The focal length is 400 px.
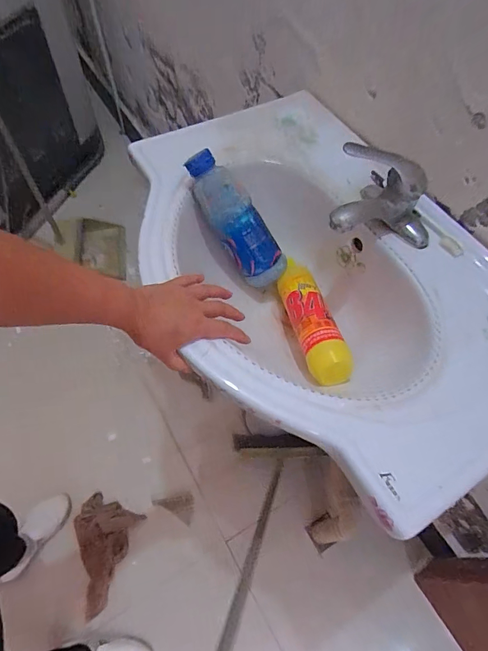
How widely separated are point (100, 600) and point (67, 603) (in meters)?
0.075

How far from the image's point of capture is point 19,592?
977 mm

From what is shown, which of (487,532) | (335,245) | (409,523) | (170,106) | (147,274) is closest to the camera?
(409,523)

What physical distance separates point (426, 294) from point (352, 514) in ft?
2.638

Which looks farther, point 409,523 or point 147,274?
point 147,274

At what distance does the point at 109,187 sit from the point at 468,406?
6.445 feet

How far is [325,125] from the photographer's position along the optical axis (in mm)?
674

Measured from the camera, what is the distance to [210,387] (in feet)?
4.163

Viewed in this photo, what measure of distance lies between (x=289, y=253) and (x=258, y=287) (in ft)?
0.278

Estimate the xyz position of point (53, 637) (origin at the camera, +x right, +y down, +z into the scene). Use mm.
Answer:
(-442, 723, 921)

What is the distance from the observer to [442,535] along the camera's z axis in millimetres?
1018

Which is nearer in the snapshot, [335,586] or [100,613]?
[100,613]

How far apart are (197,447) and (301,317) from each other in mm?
801

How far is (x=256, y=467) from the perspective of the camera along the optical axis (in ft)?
3.802

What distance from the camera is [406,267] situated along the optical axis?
0.547 meters

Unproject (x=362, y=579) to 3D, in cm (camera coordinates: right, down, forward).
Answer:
(33.5, 71.7, 112.1)

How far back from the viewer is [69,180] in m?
2.059

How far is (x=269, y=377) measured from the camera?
0.439m

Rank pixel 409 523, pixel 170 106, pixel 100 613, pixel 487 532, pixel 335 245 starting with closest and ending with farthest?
pixel 409 523 → pixel 335 245 → pixel 487 532 → pixel 100 613 → pixel 170 106

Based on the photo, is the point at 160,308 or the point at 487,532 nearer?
the point at 160,308

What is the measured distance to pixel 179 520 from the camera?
1143 millimetres

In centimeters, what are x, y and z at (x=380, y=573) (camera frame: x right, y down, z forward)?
(37.9, 69.1, 110.5)

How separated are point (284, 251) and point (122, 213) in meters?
1.552
